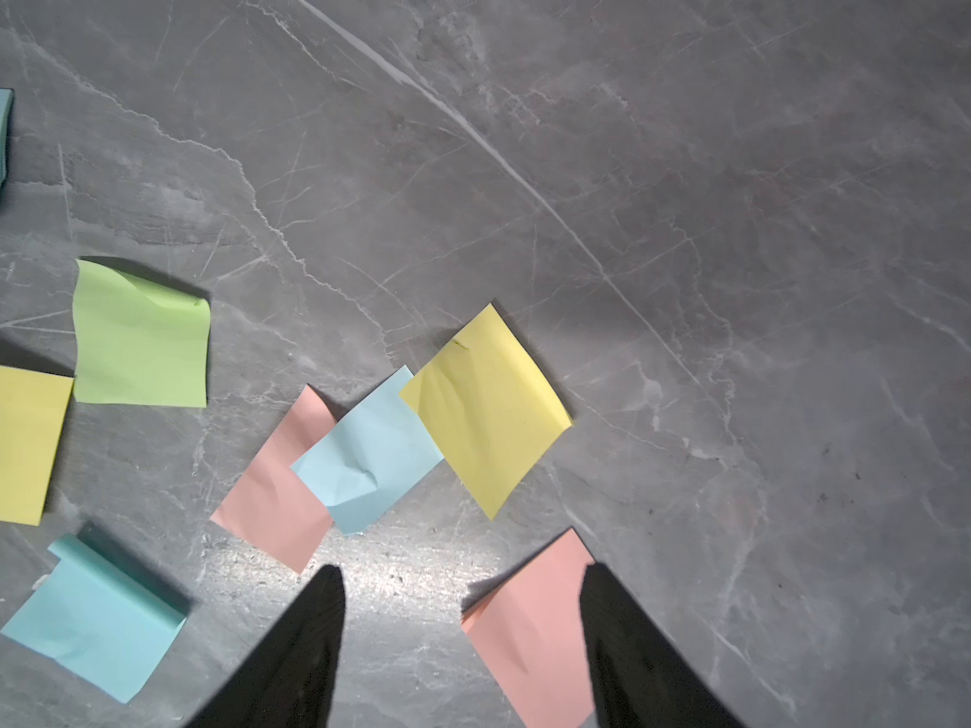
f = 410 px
Question: For a straight-on approach to the green page seen at (139, 324), what lateral and vertical repositioning does the gripper need first in mm? Return JSON. Count right and down as positive.
Answer: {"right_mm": -176, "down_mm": 0}

Question: Relative to the TCP, is the pink page seen at (269, 509) off to the right? Return JSON.
Answer: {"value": false}

Question: Checking: how far is the pink page seen at (269, 509) from my camera right now in mm? Return JSON.
Answer: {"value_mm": 207}

Question: Determine the axial distance between the fingertips and the blue page seen at (378, 453). Use mm. Return JSON.
Answer: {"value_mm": 113}

Question: In the direction the fingers point, how far is the green page seen at (139, 324) ahead of the jaws in mm? Return JSON.
Answer: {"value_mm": 146}

Question: How far is the blue page seen at (378, 453) displaced sideways from the gripper fingers in mm? Return JSON. Count right as positive.
Answer: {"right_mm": -41}

